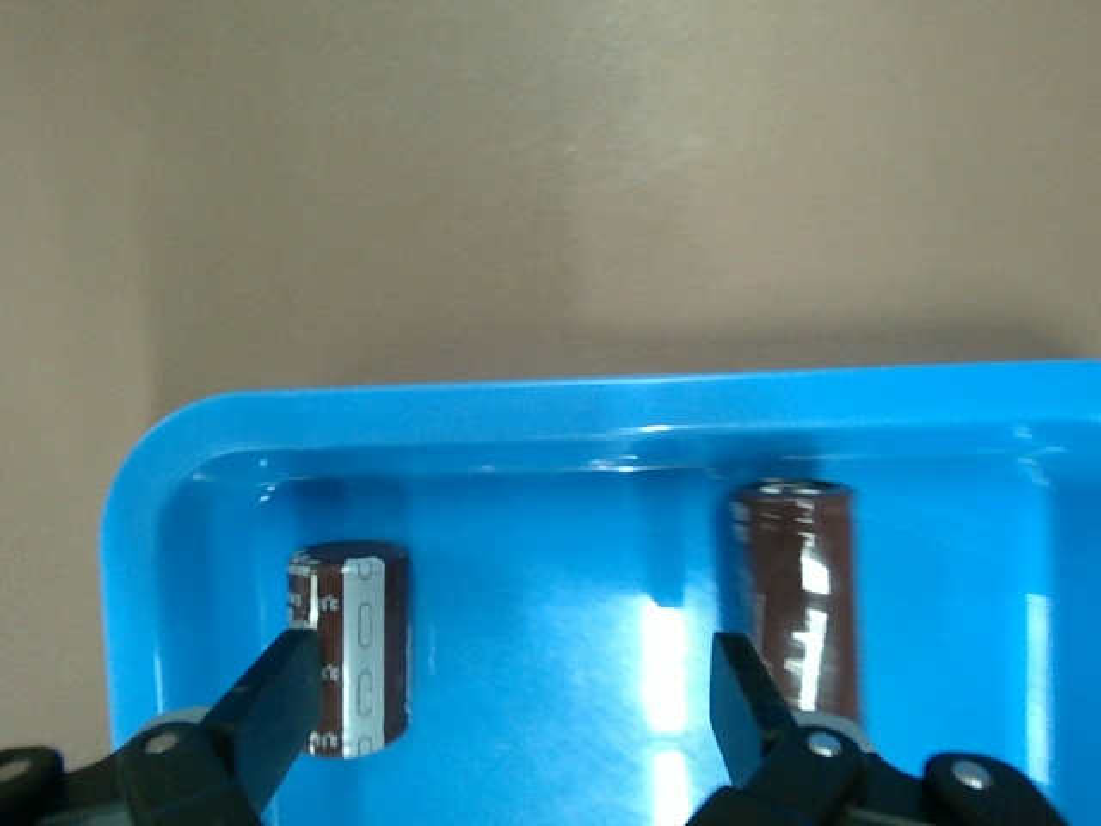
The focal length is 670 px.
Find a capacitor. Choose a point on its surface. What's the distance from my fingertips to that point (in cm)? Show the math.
Where the fingertips would meet: at (514, 672), depth ≈ 16.4 cm
Capacitor: at (793, 523), depth ≈ 15.6 cm
Ahead = object depth - fingertip depth = 15.6 - 16.4 = -0.8 cm
Right of the fingertips ≈ 6.6 cm
Down from the fingertips ≈ -3.8 cm
Straight-line distance = √(ahead² + right² + down²) = √((-0.8)² + 6.6² + (-3.8)²) = 7.7 cm
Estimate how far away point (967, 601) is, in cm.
18.0
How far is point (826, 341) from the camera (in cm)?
18.0
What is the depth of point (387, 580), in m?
0.164
